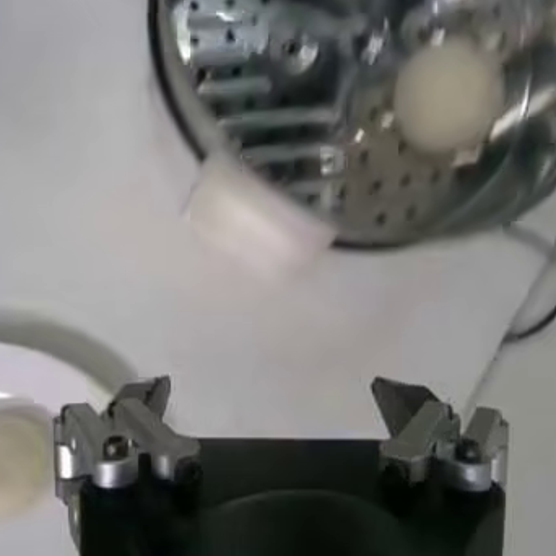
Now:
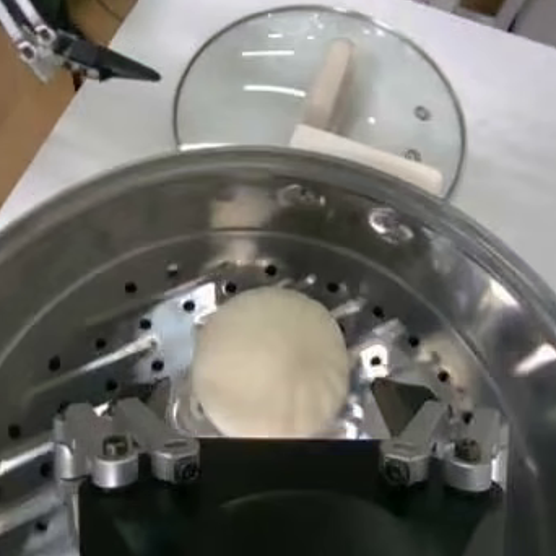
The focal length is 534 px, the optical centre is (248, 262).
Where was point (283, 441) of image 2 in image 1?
on the gripper
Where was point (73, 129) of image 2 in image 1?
out of view
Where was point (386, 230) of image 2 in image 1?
out of view
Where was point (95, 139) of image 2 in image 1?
out of view
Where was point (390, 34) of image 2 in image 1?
out of view
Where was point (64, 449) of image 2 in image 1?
on the gripper
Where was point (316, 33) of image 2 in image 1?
out of view
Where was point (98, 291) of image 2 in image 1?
out of view
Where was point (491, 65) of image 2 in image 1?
out of view
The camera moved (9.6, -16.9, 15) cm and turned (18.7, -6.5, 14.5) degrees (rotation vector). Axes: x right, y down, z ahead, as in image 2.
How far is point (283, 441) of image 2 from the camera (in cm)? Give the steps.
Match in image 1: it moves with the camera, so can't triangulate
Estimated depth ≈ 16.6 cm
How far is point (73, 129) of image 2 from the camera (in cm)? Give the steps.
Match in image 1: out of view, so can't triangulate
Estimated depth ≈ 50.7 cm
